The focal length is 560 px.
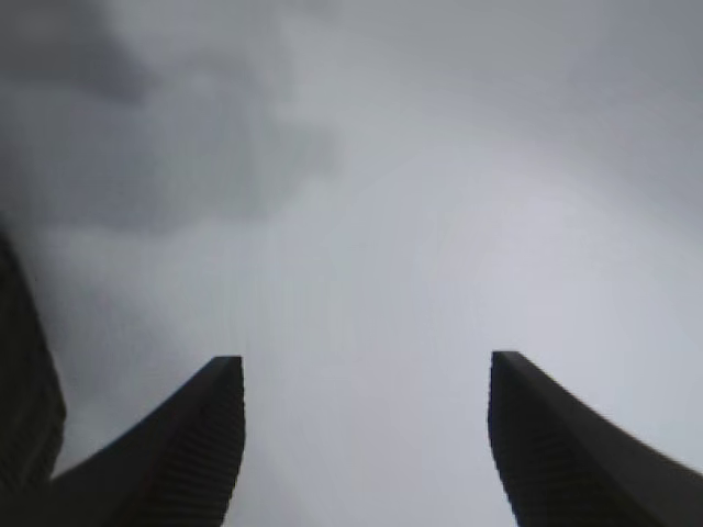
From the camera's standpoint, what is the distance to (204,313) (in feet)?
0.86

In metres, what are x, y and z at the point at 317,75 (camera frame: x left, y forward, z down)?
(0.016, 0.230, -0.072)

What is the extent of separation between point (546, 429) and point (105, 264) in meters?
0.22

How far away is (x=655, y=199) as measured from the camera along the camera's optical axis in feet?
0.81

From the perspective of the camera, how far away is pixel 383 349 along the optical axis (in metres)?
0.27

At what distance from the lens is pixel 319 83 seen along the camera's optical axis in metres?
0.23

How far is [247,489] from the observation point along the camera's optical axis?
294 millimetres

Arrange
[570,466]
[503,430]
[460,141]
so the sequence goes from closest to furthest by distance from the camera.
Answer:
[570,466], [503,430], [460,141]

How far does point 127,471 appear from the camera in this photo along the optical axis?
0.07 metres

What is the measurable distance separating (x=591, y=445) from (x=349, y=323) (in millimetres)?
189

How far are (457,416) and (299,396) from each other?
7.9 cm

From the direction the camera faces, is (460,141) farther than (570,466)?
Yes

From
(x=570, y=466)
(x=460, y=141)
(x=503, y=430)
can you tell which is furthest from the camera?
(x=460, y=141)

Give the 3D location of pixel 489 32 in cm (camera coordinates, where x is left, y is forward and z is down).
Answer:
(-5.2, 22.5, -8.7)

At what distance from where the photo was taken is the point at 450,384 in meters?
0.28

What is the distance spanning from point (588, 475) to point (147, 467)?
5.9 centimetres

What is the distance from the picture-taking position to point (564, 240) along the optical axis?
254mm

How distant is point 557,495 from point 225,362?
0.210 ft

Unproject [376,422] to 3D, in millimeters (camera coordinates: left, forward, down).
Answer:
(-9, 283, 87)

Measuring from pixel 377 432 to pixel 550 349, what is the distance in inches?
3.74

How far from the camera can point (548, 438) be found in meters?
0.09

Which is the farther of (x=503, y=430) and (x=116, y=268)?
(x=116, y=268)
